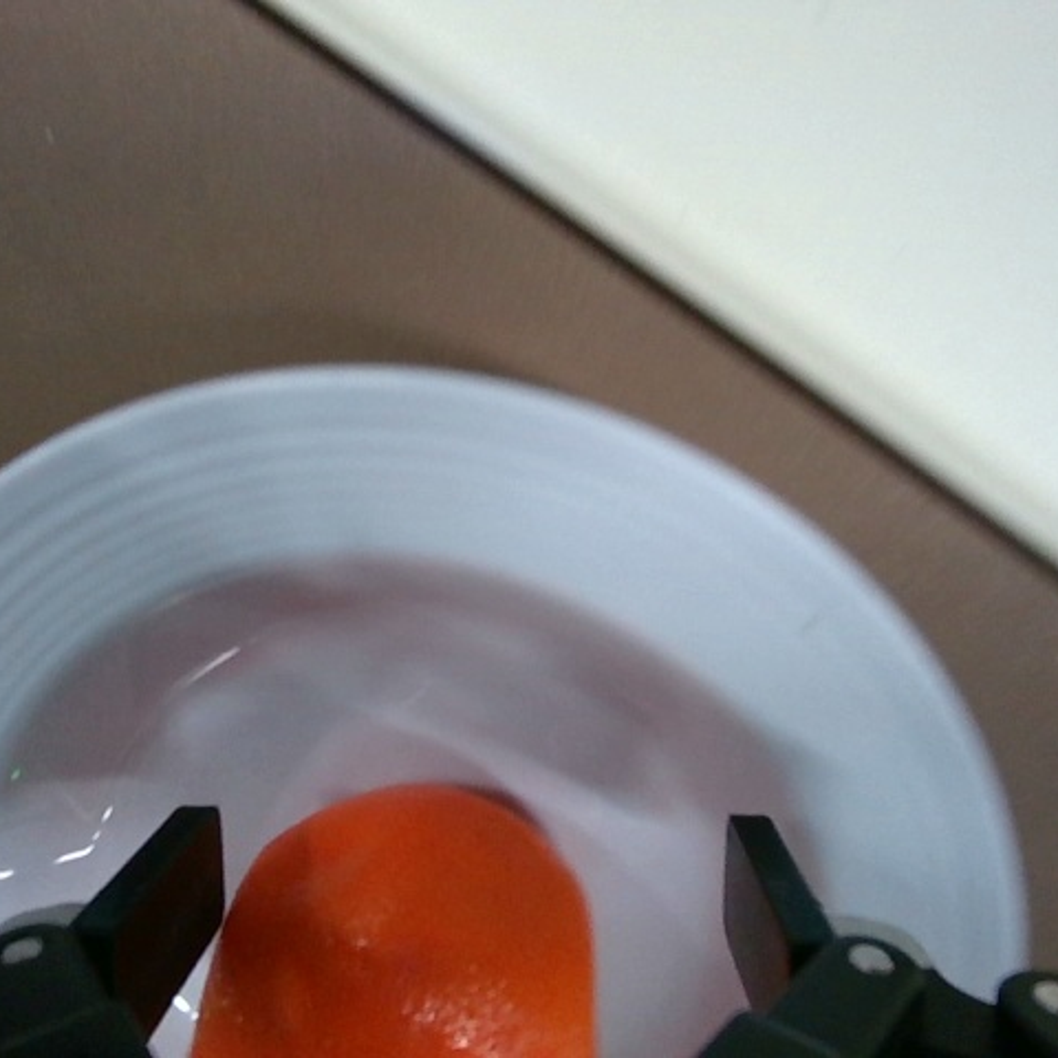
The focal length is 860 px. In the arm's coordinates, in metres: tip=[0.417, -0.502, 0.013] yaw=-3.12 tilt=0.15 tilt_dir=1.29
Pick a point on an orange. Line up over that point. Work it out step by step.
Orange: pixel (402, 924)
Going straight down, the gripper lands at: (475, 861)
Gap right in the picture ≈ -0.007 m
Gap up in the picture ≈ 0.011 m (measured parallel to the ground, though from here the point appears below the landing spot)
Picture right, in the arm's axes = (cos(yaw), sin(yaw)) = (cos(-3.12), sin(-3.12)) = (-1.000, -0.022)
Picture up, in the arm's axes = (-sin(yaw), cos(yaw)) = (0.022, -1.000)
Move = gap right · picture right + gap up · picture up = -0.007 · (-1.000, -0.022) + 0.011 · (0.022, -1.000) = (0.007, -0.011) m
Target = tip + move = (0.417, -0.502) + (0.007, -0.011) = (0.424, -0.513) m
Distance to move = √(0.007² + (-0.011)²) = 0.013 m
Lined up to begin with (within 0.02 m)? 0.013 < 0.02, so yes
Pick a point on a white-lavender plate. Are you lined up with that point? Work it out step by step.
White-lavender plate: pixel (479, 472)
Going straight down, the gripper lands at: (475, 861)
Gap right in the picture ≈ 0.004 m
Gap up in the picture ≈ 0.077 m
Picture right, in the arm's axes = (cos(yaw), sin(yaw)) = (cos(-3.12), sin(-3.12)) = (-1.000, -0.022)
Picture up, in the arm's axes = (-sin(yaw), cos(yaw)) = (0.022, -1.000)
Move = gap right · picture right + gap up · picture up = 0.004 · (-1.000, -0.022) + 0.077 · (0.022, -1.000) = (-0.002, -0.077) m
Target = tip + move = (0.417, -0.502) + (-0.002, -0.077) = (0.415, -0.579) m
Distance to move = √((-0.002)² + (-0.077)²) = 0.077 m
Lined up (within 0.02 m)? 0.077 ≥ 0.02, so no
